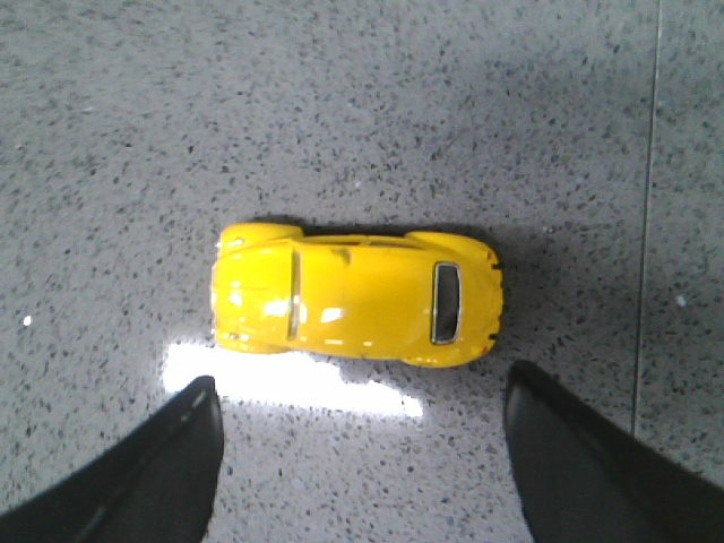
the beetle forward offset from the gripper tips along the gripper's pointing direction: 66 mm
the beetle left-right offset from the gripper axis: left by 4 mm
